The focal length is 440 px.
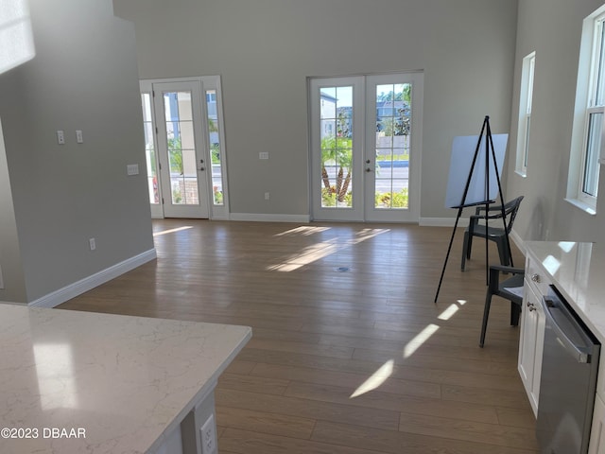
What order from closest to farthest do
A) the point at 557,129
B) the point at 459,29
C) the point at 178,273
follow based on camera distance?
the point at 557,129, the point at 178,273, the point at 459,29

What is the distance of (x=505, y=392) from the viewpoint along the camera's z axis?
2449mm

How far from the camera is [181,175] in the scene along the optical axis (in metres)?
7.84

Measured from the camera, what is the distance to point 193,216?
7.91 meters

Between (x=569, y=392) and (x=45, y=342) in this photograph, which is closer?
(x=45, y=342)

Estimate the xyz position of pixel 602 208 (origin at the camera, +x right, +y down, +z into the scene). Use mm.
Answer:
(1959, -120, 2861)

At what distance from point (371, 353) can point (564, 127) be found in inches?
103

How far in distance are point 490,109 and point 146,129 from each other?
572 centimetres

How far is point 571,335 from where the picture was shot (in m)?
1.49

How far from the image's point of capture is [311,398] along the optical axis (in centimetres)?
245

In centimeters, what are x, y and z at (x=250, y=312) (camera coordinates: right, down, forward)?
(-43, 72, 369)

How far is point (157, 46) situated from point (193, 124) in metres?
1.40

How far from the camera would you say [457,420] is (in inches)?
87.7

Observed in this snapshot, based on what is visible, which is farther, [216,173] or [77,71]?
[216,173]

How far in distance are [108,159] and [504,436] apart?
4198mm

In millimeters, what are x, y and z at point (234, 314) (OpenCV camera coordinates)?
(-563, 728, 3648)

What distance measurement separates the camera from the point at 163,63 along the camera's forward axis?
7430mm

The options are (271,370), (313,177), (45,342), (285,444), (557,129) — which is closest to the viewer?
(45,342)

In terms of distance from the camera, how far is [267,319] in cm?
354

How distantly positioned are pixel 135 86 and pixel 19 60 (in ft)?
4.81

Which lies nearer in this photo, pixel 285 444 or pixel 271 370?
pixel 285 444

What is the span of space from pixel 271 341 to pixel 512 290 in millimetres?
1647

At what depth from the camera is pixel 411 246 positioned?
18.6 ft
